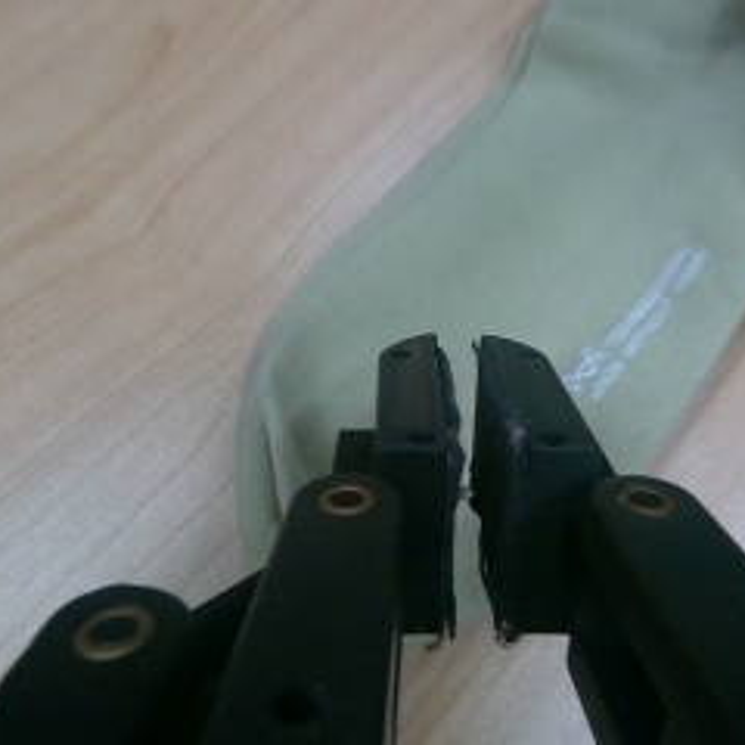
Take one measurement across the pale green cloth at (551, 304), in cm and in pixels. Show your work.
Real size ≈ 8.6 cm
Opposite edges: (411, 179), (677, 417)
Apparent size = sqrt((677 - 411)^2 + (417 - 179)^2) = 357 px
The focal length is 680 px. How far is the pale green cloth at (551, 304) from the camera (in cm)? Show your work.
Depth = focal length * real size / apparent size = 680 * 8.6 / 357 = 16.4 cm
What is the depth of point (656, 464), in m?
0.147
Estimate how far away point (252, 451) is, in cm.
14.1
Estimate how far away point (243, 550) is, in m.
0.137
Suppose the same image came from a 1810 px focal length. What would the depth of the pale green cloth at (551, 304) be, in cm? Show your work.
Depth = focal length * real size / apparent size = 1810 * 8.6 / 357 = 43.6 cm
